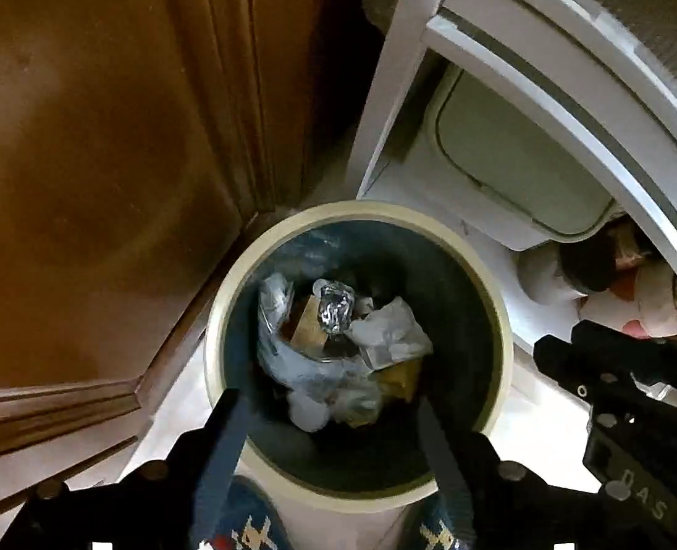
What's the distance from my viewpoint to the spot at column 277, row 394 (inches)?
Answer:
Approx. 16.9 inches.
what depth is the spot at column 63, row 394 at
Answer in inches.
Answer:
Approx. 7.7 inches.
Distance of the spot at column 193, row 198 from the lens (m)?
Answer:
Approx. 0.224 meters.
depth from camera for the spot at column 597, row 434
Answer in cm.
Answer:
Approx. 9.2 centimeters.
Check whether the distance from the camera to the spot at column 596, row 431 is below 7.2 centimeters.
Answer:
No.
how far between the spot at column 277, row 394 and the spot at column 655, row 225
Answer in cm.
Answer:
Approx. 40.6 centimeters.
